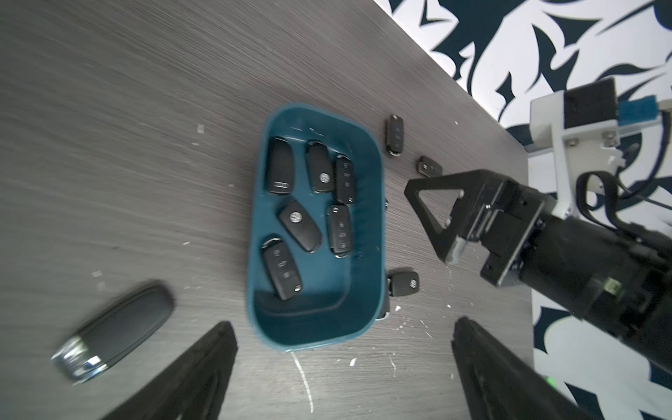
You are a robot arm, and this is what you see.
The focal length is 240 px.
Still short of the storage box at pixel (312, 329) after the jaws advance 3.4 inches straight ahead?
Answer:
yes
